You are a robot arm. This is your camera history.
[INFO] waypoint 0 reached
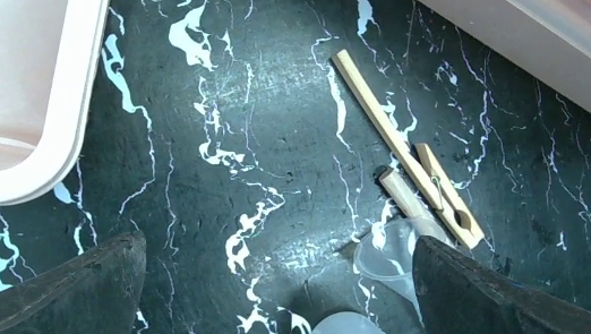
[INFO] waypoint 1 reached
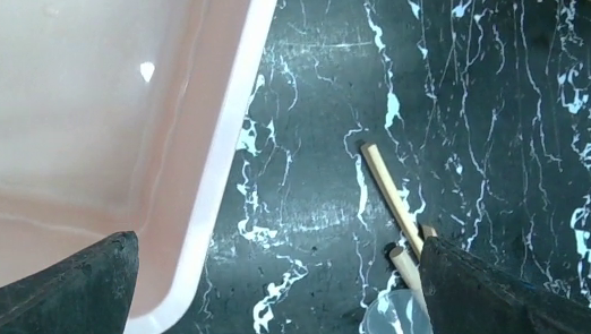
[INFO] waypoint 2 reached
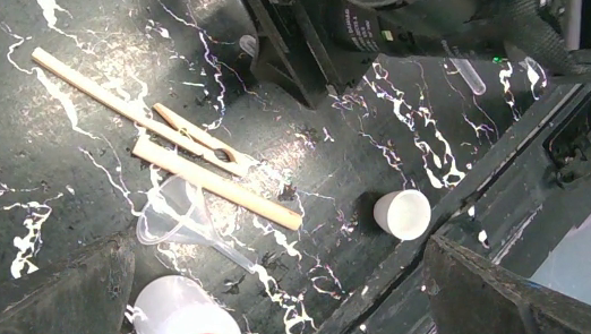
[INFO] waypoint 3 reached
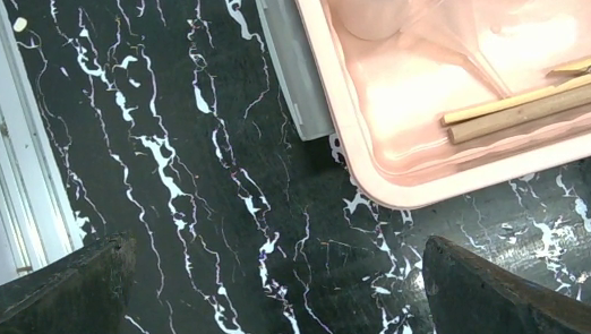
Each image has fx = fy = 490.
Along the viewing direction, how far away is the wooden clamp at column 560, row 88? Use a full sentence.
The depth of the wooden clamp at column 560, row 88 is 38.6cm.
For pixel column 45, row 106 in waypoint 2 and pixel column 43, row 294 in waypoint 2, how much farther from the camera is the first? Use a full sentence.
Pixel column 45, row 106 in waypoint 2 is farther from the camera than pixel column 43, row 294 in waypoint 2 by 25.7cm.
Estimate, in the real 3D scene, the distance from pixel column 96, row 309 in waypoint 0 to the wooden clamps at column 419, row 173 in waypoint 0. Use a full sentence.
The actual distance between pixel column 96, row 309 in waypoint 0 and the wooden clamps at column 419, row 173 in waypoint 0 is close to 28.6cm.
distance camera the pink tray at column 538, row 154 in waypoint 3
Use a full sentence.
From where the picture was taken, the pink tray at column 538, row 154 in waypoint 3 is about 25.7cm away.
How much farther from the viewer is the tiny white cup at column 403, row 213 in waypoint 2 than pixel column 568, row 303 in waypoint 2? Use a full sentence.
Taking pixel column 568, row 303 in waypoint 2 as the reference, the tiny white cup at column 403, row 213 in waypoint 2 is farther away by 34.7cm.
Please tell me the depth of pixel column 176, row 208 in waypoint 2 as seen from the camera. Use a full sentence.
Pixel column 176, row 208 in waypoint 2 lies at roughly 37.7cm from the camera.
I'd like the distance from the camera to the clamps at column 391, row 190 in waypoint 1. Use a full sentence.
From the look of it, the clamps at column 391, row 190 in waypoint 1 is 39.4cm from the camera.
